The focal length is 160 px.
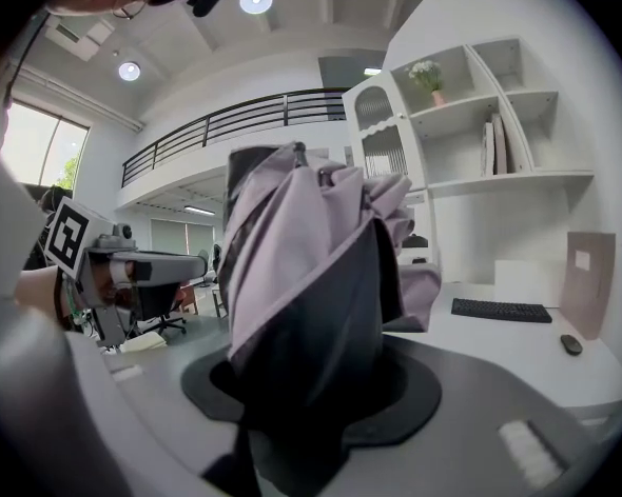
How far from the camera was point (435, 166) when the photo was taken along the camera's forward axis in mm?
631

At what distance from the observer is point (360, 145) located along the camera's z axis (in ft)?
2.180

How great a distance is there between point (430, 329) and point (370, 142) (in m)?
0.796

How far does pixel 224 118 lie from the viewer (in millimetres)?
2188

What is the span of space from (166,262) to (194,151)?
132.72 inches

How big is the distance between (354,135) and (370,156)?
6.02 inches

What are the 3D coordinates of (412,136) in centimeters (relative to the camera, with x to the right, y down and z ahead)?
(39.7, -44.0, 48.8)

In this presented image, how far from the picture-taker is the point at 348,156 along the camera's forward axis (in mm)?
2057

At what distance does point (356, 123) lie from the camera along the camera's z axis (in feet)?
2.143

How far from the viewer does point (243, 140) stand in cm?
207.4

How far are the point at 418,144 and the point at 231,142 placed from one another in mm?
2647

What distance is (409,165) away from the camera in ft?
1.714

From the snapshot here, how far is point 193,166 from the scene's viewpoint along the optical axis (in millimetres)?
2265

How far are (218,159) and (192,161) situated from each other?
0.643 meters

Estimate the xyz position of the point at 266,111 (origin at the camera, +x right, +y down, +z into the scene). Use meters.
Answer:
(-0.731, -2.287, 2.115)

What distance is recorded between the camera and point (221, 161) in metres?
2.174

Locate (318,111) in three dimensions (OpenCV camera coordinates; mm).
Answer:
(130, -2161, 2054)
